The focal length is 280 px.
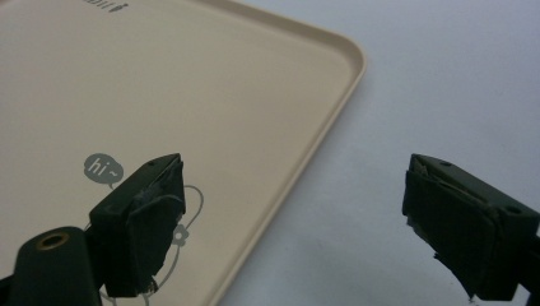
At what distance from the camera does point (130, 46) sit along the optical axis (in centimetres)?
24.4

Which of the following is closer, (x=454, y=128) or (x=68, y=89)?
(x=454, y=128)

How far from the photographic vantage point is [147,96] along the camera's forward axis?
21.1 cm

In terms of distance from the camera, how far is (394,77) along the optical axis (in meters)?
0.21

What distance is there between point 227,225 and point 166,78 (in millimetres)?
133

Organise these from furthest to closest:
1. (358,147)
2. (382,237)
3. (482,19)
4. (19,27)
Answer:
(19,27) > (482,19) > (358,147) > (382,237)

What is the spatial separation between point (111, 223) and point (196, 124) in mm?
137

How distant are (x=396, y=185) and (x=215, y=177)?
10.9 cm

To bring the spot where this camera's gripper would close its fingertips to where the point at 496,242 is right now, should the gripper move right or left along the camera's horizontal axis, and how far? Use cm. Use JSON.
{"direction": "right", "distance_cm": 4.3}

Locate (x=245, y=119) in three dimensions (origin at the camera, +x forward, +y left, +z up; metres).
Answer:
(0.193, 0.017, 0.023)

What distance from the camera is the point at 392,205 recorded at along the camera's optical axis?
0.16 m

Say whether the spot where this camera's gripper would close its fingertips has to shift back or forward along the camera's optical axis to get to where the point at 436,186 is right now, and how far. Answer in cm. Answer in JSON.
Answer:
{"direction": "back", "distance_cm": 3.3}

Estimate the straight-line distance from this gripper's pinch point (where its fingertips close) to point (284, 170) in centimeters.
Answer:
5.8

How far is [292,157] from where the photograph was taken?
17.5 centimetres

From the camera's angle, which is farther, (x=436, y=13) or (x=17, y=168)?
(x=436, y=13)

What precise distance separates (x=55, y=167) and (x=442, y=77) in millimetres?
281

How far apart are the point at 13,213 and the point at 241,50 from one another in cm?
19.0

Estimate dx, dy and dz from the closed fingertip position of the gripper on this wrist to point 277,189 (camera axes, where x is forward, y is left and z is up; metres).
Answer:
(0.052, 0.004, -0.015)

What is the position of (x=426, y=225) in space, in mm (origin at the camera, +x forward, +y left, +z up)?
(85, -49, -22)

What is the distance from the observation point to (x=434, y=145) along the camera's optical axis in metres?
0.18

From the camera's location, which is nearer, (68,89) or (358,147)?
(358,147)

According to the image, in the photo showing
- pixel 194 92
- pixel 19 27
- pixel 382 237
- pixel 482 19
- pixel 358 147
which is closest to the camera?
pixel 382 237

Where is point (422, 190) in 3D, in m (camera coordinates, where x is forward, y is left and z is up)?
(0.085, -0.047, -0.012)

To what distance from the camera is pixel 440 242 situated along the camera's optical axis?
0.08 m

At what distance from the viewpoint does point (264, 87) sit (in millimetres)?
208

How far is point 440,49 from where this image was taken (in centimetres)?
22.3

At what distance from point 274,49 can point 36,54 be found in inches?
8.41
